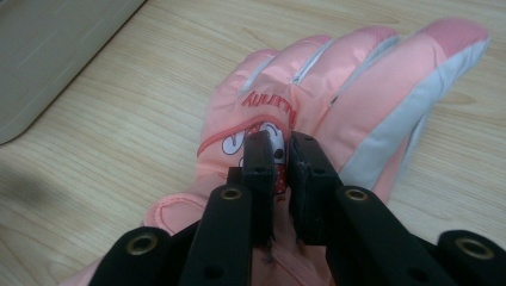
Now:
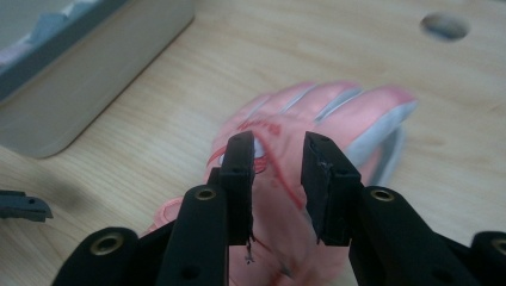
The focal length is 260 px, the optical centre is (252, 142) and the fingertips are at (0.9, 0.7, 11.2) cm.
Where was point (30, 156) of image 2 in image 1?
out of view
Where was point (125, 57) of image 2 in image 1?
[87, 19]
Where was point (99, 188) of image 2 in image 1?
[66, 178]
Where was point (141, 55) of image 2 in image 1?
[107, 17]
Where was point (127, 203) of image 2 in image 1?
[100, 193]
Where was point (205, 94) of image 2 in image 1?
[188, 60]
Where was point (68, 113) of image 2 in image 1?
[18, 90]
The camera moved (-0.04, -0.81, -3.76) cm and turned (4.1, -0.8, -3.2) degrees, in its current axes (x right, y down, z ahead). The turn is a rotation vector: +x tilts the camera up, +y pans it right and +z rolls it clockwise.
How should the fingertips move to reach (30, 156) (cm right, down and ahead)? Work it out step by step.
In image 1: out of view, so can't triangulate
Depth by eye ≈ 22.6 cm
Right of the camera ≈ -19.5 cm
Down from the camera ≈ 1.2 cm
Offset = (right, down, depth) - fingertips = (-19.5, 1.2, 22.6) - (0.9, 0.7, 11.2) = (-20.4, 0.5, 11.4) cm
Would the fingertips close on that exact spot? no
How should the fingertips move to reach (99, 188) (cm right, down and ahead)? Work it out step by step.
In image 1: (66, 178)
Lens distortion: small
With the camera's turn undone = (66, 178) rotated by (-4.1, 0.8, 3.2) degrees = (67, 186)
Parallax in x = 67 - 99 = -32 px
Pixels from centre = 67 - 252 = -185 px
Depth = (focal length · move right - pixels from centre · move ahead) / parallax = (260 · (-0.04) - (-185) · (-3.76)) / (-32) = (-10.4 - 695.6) / (-32) = -706 / (-32) = 22.1 cm
Right of the camera = (x - centre x) · depth / focal length = (99 - 252) · 22.1 / 260 = -13.0 cm
Down from the camera = (y - centre y) · depth / focal length = (188 - 142) · 22.1 / 260 = 3.9 cm
Offset = (right, down, depth) - fingertips = (-13.0, 3.9, 22.1) - (0.9, 0.7, 11.2) = (-13.9, 3.2, 10.9) cm
Would the fingertips close on that exact spot? no
